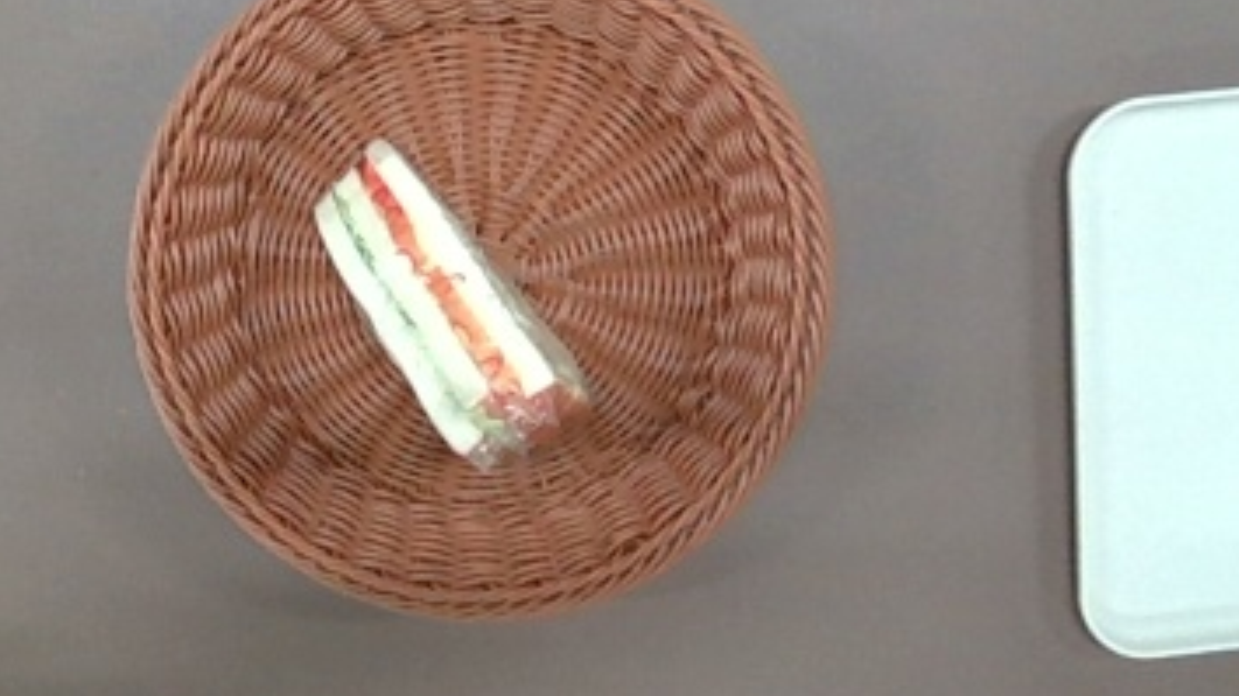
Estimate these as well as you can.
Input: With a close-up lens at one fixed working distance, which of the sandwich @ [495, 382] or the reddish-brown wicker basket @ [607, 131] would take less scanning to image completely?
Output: the sandwich
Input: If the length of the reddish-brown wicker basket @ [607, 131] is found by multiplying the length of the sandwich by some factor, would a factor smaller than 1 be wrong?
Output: yes
